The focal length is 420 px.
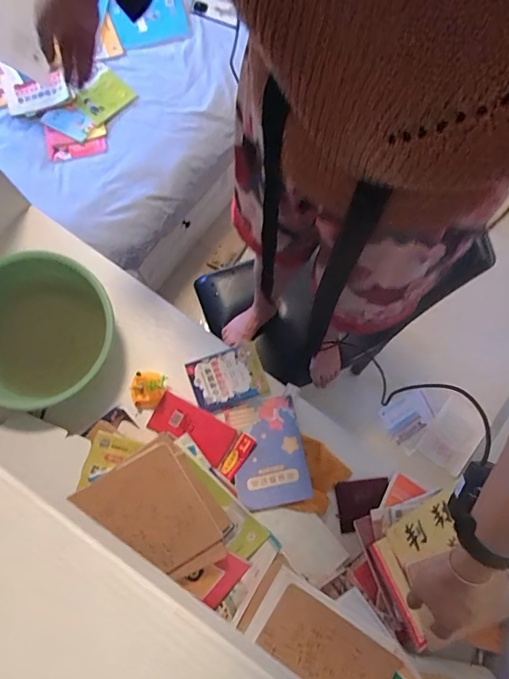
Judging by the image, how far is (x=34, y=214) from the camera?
92.2 centimetres

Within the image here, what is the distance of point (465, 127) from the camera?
224 mm

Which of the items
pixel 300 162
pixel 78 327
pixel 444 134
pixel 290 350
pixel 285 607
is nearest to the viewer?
pixel 444 134

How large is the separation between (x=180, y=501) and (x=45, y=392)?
1.042 ft

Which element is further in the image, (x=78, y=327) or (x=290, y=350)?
(x=290, y=350)

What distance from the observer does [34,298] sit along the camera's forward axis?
2.654ft

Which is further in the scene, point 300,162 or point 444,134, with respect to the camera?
point 300,162

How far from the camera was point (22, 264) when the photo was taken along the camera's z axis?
2.694 ft

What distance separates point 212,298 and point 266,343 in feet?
0.75

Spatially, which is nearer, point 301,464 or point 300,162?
point 300,162

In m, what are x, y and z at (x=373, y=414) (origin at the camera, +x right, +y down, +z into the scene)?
(0.435, 0.283, 1.529)

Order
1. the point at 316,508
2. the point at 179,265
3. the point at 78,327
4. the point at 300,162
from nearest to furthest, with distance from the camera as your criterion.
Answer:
the point at 300,162 → the point at 316,508 → the point at 78,327 → the point at 179,265

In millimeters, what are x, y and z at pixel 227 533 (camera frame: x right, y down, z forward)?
(-45, 326, 677)

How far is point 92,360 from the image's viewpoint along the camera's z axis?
0.80 metres

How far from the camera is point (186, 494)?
0.66m

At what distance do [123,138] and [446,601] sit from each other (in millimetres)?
1364

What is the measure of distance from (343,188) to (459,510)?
34.2 centimetres

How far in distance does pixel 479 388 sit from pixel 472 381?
0.123 feet

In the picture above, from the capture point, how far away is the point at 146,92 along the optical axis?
134.0 centimetres

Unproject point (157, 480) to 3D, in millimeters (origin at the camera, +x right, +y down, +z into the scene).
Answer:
(-153, 224, 647)

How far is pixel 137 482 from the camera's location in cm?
63.5

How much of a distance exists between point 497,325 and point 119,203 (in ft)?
4.26

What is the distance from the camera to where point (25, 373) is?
0.77 metres
